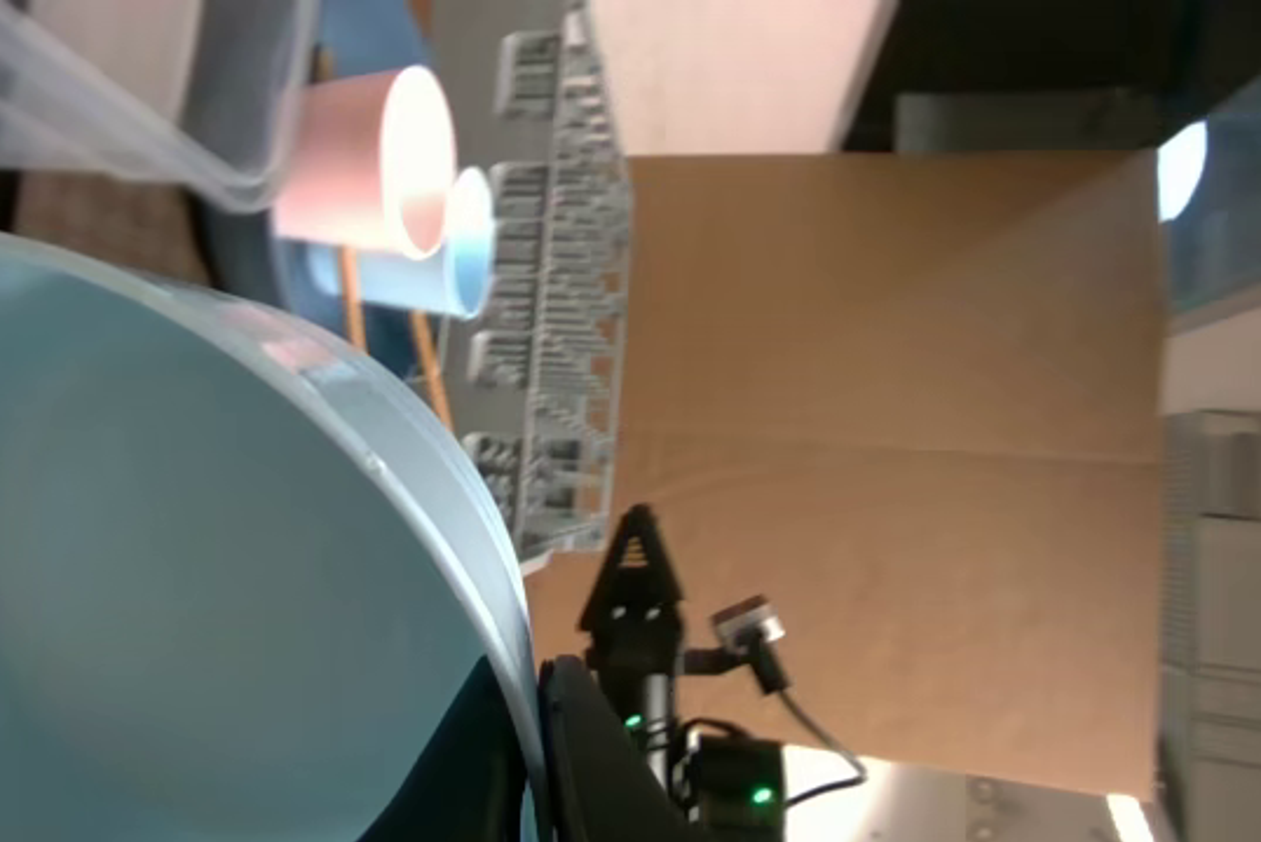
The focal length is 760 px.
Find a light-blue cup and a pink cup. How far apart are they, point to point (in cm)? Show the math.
Light-blue cup: pixel (144, 578), depth ≈ 13.4 cm
Pink cup: pixel (362, 198), depth ≈ 29.5 cm
Offset across the image ≈ 11.5 cm
Depth offset = 29.5 − 13.4 = 16.1 cm
Distance = √(offset across the image² + depth offset²) = √(11.5² + 16.1²) = 19.8 cm
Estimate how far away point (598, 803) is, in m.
0.06
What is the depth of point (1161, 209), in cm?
96.4
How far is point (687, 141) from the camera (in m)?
1.08
